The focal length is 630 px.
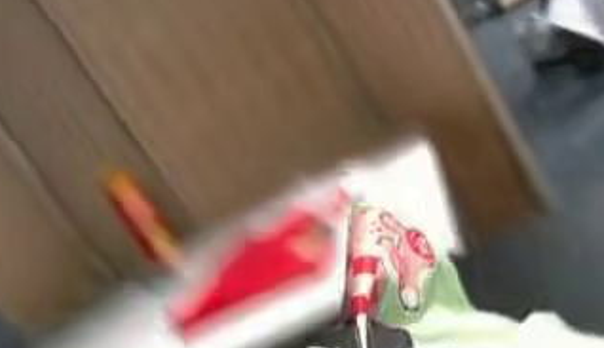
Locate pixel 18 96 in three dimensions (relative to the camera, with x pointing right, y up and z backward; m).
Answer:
(-0.707, 0.193, -1.602)

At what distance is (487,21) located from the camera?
5.578m

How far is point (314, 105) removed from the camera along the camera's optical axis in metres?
1.419

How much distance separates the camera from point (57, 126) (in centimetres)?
159.1

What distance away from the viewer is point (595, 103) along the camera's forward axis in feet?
9.059

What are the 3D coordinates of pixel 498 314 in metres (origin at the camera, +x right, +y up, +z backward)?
(0.159, -0.113, -0.492)

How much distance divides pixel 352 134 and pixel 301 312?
2.555ft

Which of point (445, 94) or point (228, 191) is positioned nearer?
point (445, 94)

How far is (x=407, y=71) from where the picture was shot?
1177 millimetres

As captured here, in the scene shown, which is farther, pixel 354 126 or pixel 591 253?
pixel 354 126

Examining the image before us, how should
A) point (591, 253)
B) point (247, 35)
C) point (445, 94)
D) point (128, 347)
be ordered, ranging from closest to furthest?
point (591, 253) < point (128, 347) < point (445, 94) < point (247, 35)

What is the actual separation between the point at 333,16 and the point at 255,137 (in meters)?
0.318

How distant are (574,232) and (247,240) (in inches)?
22.15

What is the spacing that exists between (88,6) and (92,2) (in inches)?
0.43

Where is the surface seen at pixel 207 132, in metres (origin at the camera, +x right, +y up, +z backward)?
(-0.207, 0.092, -1.407)

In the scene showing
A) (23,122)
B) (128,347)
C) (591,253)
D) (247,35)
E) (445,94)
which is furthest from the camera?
(23,122)

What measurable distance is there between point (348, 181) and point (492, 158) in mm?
262

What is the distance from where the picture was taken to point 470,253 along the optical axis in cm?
60.5

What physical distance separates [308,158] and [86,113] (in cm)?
53.9

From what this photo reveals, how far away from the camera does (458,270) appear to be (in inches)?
23.21

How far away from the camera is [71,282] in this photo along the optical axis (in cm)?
170.4

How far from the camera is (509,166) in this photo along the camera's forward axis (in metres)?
1.055

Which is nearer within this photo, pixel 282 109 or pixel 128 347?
pixel 128 347
